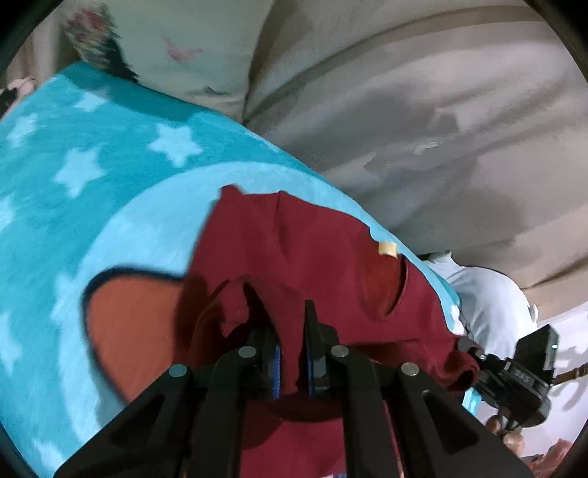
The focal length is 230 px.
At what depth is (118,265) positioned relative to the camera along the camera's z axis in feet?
0.455

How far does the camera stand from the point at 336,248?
8.05 inches

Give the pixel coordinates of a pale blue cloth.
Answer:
[489,305]

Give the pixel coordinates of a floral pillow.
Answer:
(165, 40)

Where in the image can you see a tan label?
[388, 250]

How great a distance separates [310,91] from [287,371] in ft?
0.989

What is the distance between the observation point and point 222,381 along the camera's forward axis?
0.061 metres

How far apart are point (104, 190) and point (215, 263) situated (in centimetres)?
13.0

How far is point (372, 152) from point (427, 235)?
19.7cm

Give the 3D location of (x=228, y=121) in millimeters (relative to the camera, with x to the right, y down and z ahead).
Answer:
(-81, -159, 243)

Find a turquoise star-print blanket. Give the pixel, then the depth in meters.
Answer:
(110, 177), 0.151 meters

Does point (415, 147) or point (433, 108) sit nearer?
point (433, 108)

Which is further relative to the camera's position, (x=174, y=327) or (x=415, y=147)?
(x=415, y=147)

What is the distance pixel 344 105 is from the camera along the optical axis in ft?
0.784

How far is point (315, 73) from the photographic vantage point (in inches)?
8.57

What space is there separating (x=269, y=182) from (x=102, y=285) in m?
0.196

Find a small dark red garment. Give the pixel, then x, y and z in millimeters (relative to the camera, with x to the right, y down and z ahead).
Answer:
(301, 254), at (8, 5, 189)

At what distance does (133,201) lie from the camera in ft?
0.523

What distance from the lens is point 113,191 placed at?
15.0 cm

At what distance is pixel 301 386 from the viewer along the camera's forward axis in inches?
3.10

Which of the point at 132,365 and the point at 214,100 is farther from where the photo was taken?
the point at 214,100

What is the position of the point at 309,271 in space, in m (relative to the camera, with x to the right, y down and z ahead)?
(0.014, 0.020, 0.186)
